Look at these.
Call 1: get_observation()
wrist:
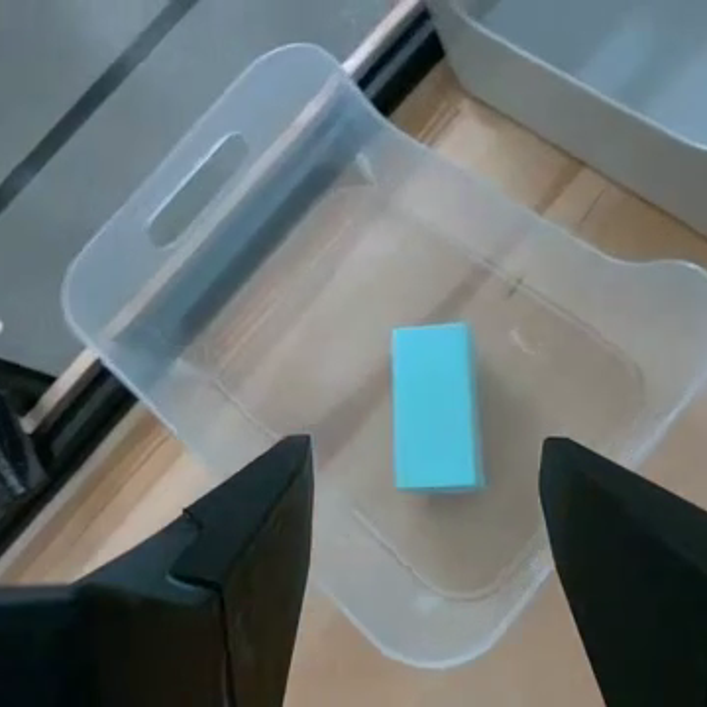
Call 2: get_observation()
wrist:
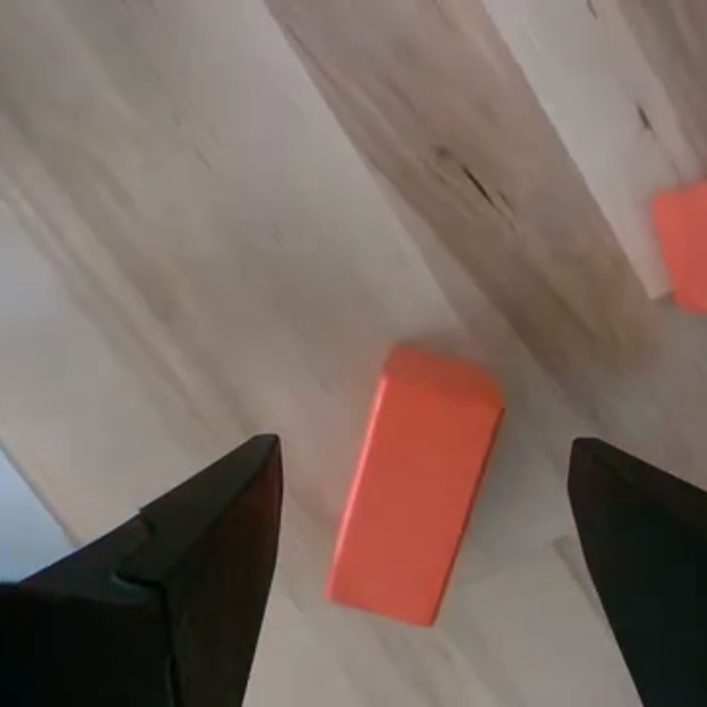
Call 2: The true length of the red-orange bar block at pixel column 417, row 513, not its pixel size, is 2.6 in.
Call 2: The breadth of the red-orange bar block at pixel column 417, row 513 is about 1.1 in.
